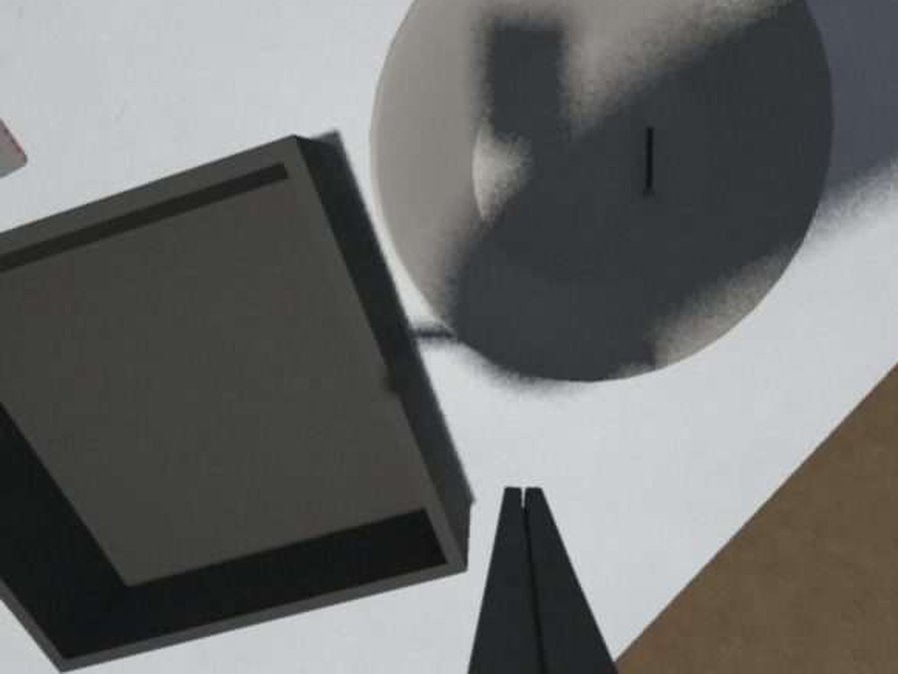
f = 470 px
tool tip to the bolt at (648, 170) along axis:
0.08 m
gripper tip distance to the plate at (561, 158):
0.13 m
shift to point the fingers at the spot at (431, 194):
0.03 m to the left, 0.08 m up
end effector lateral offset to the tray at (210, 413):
0.13 m to the left
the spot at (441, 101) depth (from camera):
0.16 m
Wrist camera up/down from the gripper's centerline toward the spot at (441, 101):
up
